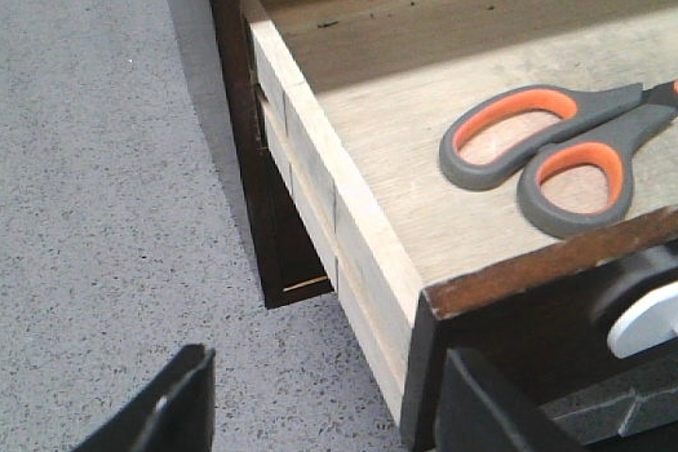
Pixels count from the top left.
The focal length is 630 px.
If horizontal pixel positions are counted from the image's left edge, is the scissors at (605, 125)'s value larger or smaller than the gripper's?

larger

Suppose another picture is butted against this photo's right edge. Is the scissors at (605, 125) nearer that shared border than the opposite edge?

yes

